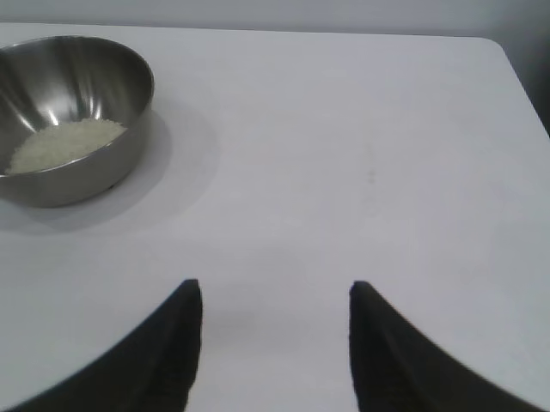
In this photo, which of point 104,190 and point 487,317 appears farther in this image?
point 104,190

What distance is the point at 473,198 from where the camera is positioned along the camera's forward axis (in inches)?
17.55

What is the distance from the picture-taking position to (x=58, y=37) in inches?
20.19

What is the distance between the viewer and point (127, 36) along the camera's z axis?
0.679 metres

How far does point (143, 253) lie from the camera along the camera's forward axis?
0.409m

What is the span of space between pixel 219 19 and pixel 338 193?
0.414 m

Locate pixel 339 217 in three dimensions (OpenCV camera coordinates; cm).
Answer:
(6.1, 2.1, 43.3)

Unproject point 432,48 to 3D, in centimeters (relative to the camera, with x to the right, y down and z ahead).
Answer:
(22.2, -21.3, 63.7)

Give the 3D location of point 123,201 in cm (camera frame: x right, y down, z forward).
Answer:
(-15.8, 0.5, 45.3)

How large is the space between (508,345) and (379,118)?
28.9cm

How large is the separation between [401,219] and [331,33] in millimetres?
372

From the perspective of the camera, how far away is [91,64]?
0.526 m

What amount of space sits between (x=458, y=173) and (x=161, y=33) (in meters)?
0.483

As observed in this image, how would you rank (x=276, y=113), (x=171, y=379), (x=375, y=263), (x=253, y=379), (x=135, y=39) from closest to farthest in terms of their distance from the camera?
1. (x=171, y=379)
2. (x=253, y=379)
3. (x=375, y=263)
4. (x=276, y=113)
5. (x=135, y=39)

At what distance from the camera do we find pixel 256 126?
528 mm

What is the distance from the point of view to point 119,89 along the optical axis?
0.524 metres

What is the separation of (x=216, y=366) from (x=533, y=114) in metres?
0.463

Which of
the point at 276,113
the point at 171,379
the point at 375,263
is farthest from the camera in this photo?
the point at 276,113

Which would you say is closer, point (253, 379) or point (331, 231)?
point (253, 379)

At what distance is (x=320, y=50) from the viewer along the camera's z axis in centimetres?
64.2

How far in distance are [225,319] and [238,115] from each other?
27.0cm

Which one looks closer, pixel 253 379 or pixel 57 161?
pixel 253 379

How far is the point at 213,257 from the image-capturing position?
0.404m
